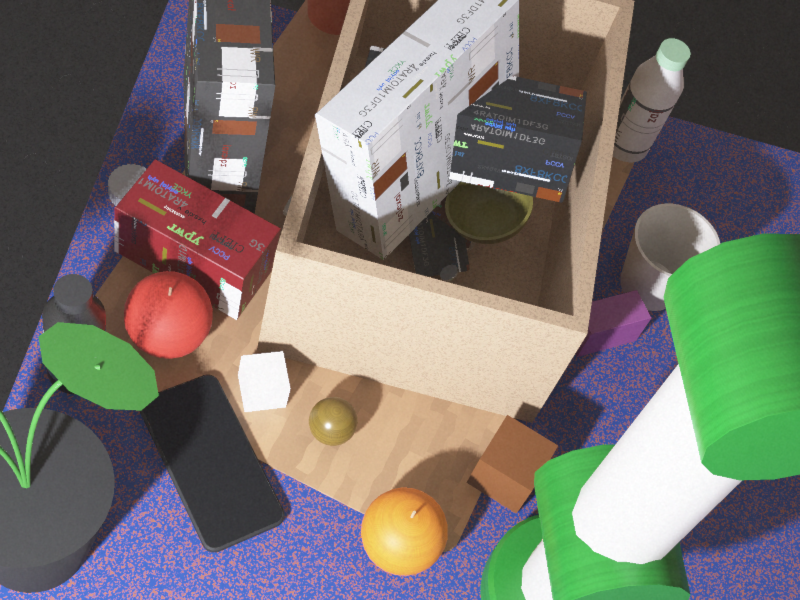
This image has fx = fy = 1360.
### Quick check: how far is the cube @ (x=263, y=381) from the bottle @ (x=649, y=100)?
Straight line: 0.48 metres.

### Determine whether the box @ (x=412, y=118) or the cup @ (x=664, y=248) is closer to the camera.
The closer one is the box.

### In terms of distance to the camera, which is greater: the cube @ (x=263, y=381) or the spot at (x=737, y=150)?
The more distant is the spot at (x=737, y=150).

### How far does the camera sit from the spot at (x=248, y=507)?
1.15 metres, roughly.

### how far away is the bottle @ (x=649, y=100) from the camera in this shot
1.34 metres, roughly.

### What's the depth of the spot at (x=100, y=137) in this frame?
It's about 2.08 metres away.

